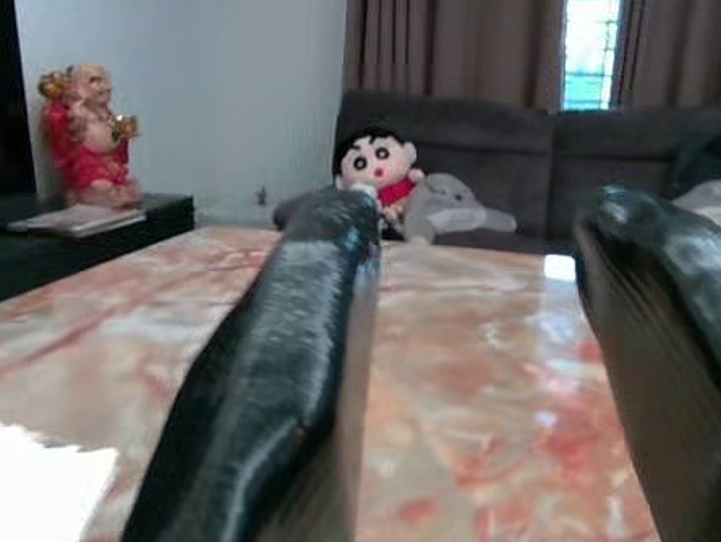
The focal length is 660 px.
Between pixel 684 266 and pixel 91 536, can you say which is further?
pixel 91 536

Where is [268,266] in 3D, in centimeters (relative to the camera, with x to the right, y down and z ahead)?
(-1.0, -0.1, 7.2)

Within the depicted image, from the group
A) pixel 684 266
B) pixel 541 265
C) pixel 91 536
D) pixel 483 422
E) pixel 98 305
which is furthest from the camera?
pixel 541 265

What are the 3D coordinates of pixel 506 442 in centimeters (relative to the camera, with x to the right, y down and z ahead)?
(10.4, 12.1, 47.1)

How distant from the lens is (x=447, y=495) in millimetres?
413

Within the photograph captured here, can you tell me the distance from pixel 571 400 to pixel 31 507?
38.6cm

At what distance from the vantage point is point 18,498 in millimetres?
394

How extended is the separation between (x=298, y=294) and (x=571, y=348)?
60.7 centimetres

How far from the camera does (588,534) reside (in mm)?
379

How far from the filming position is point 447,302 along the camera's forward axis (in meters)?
0.759

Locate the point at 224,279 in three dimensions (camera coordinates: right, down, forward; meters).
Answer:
(-0.170, 0.009, 0.834)

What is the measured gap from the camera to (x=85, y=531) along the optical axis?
0.384m

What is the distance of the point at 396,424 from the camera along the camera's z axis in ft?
1.621

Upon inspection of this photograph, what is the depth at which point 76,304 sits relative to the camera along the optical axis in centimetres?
73.9

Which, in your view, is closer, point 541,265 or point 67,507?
point 67,507

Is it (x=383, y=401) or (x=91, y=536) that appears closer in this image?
(x=91, y=536)

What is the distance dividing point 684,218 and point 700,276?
12 millimetres

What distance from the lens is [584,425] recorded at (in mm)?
493

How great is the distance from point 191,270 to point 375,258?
817 mm

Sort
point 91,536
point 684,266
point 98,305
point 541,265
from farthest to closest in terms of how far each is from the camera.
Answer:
point 541,265
point 98,305
point 91,536
point 684,266

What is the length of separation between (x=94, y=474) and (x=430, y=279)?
50.9cm

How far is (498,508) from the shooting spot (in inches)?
15.78

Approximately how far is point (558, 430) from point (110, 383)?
0.358 metres
